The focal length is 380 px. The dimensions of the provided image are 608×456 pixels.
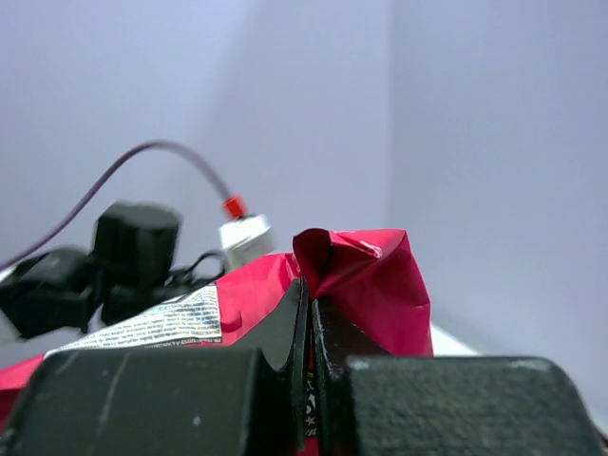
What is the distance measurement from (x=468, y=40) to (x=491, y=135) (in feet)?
0.600

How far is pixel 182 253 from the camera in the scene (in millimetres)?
755

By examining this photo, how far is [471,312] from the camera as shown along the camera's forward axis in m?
0.857

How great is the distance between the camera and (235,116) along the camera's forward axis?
71.2 centimetres

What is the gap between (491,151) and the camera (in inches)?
28.12

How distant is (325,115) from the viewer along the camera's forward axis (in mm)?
812

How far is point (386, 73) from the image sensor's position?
858 mm

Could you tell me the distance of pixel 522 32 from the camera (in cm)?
61.1

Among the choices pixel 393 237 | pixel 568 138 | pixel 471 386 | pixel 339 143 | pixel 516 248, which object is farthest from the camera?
pixel 339 143

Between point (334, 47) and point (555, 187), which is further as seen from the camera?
point (334, 47)

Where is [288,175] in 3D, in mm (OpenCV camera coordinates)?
(-51, -127, 811)

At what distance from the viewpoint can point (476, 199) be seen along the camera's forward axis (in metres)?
0.772

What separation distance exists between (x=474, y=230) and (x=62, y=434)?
84.7 cm

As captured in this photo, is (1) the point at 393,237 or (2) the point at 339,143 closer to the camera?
(1) the point at 393,237

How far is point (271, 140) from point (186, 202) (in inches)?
8.31

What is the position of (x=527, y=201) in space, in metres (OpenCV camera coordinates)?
(0.395, -0.059, 0.677)

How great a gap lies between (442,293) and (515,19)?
0.590 m
